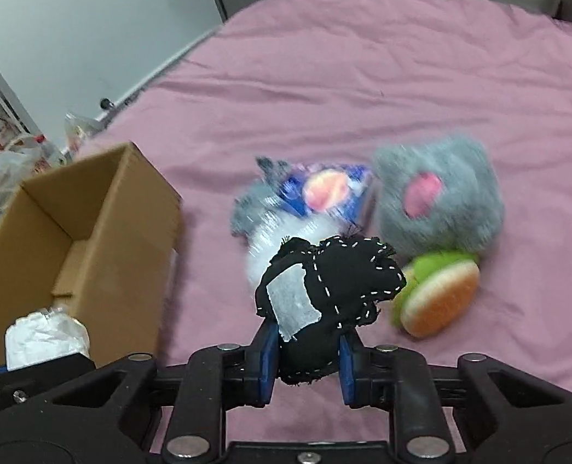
Depth-wise, the spot at <381, 210> or the spot at <311, 317>: which comes first?
A) the spot at <311, 317>
B) the spot at <381, 210>
A
From where this photo was taken, how far away is the spot at <133, 40>?
A) 9.5 inches
B) 30.1 inches
C) 16.9 inches
D) 53.6 inches
D
Given the spot at <296, 214> and the spot at <474, 204>, return the one closer to the camera.
A) the spot at <474, 204>
B) the spot at <296, 214>
A
Depth comparison between the spot at <281, 218> and the spot at <109, 87>: which is farther?
A) the spot at <109, 87>
B) the spot at <281, 218>
A
Now find how far the spot at <109, 87> is from the spot at <474, 204>.
A) 59.1 inches
B) 21.3 inches
C) 29.9 inches
D) 42.0 inches
A
